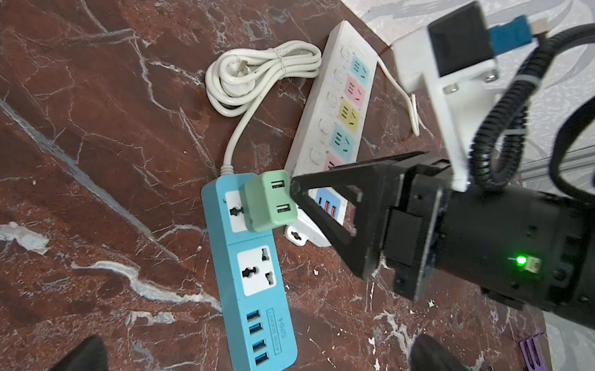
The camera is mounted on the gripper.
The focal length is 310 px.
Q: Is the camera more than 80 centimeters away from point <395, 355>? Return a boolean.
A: False
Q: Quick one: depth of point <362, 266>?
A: Approximately 19.4 centimeters
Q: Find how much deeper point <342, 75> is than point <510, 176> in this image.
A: Approximately 23.7 centimeters
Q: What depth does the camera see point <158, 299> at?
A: Approximately 23.9 centimeters
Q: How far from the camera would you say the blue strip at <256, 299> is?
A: Approximately 26.2 centimeters
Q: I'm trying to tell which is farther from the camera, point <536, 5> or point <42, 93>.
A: Point <536, 5>
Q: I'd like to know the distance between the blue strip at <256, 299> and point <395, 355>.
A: Approximately 23.1 centimeters
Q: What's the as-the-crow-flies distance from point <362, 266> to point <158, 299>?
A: Approximately 16.1 centimeters
